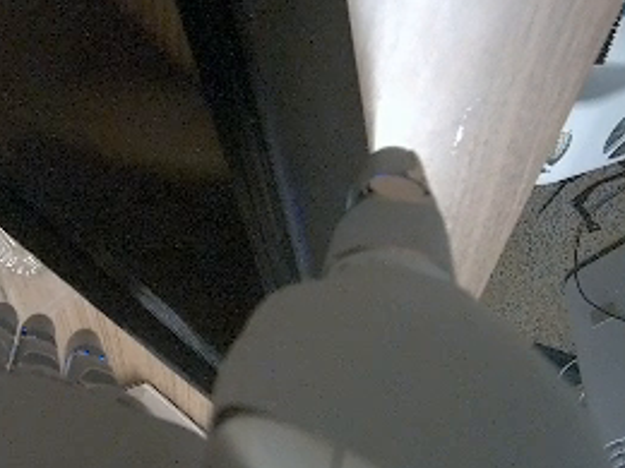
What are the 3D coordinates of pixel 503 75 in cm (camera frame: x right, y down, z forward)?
(6.8, -5.6, 24.0)

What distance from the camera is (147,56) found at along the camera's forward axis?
22.6 cm

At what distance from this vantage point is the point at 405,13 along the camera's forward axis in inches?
8.92

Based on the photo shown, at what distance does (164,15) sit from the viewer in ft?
0.76

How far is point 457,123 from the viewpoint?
0.831ft

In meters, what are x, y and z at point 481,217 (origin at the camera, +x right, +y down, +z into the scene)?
(0.071, -0.007, 0.281)

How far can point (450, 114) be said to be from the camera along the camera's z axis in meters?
0.25

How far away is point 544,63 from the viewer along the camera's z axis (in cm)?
23.6

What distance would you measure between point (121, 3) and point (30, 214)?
11.8cm

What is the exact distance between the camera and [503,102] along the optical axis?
246 mm

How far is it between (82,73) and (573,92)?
18.5 cm

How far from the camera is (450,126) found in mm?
254

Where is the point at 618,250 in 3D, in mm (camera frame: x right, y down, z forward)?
(601, 36, 1373)

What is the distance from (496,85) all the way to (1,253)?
1.051 ft

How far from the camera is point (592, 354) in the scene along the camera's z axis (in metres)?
1.27
